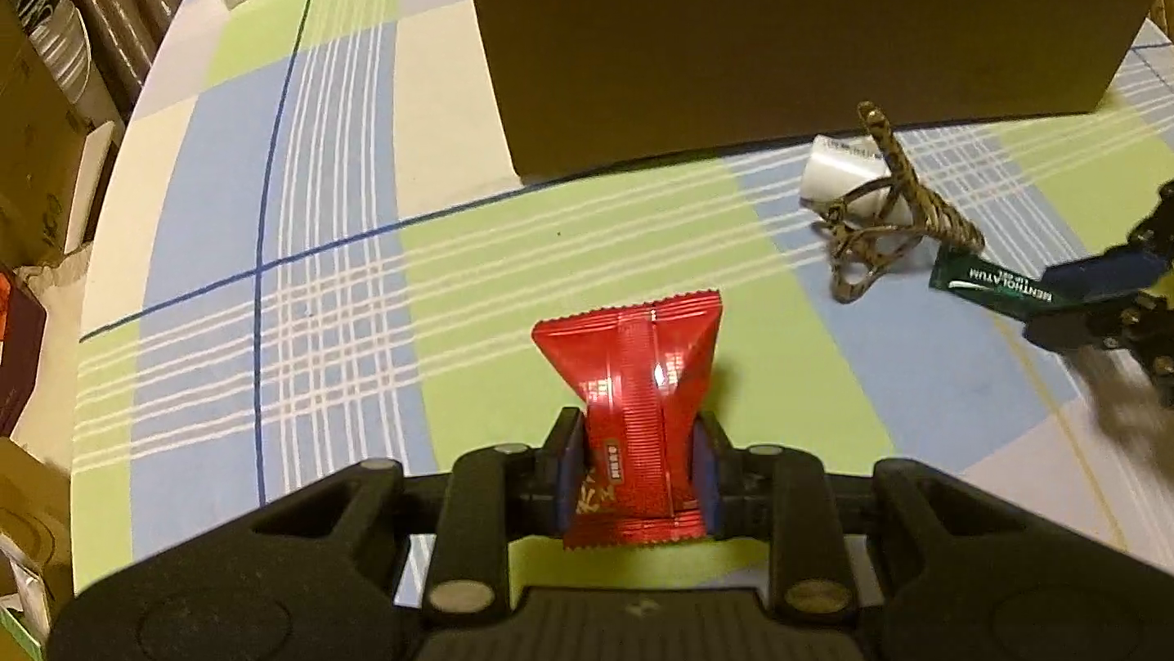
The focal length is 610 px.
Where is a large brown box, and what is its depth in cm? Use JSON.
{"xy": [802, 25], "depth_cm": 21.3}
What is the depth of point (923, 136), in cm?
27.3
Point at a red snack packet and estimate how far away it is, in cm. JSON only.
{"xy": [634, 385], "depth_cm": 14.5}
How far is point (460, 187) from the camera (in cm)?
25.9
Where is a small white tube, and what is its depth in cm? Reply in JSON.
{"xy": [851, 181], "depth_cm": 22.8}
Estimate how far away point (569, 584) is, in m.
0.168
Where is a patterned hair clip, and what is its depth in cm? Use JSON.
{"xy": [884, 222], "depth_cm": 22.3}
